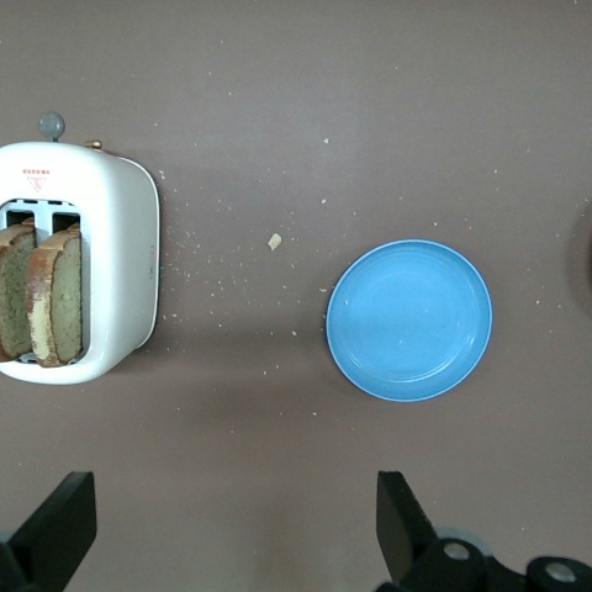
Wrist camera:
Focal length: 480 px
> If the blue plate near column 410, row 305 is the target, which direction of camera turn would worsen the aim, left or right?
left
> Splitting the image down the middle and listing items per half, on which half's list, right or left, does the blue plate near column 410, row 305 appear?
right
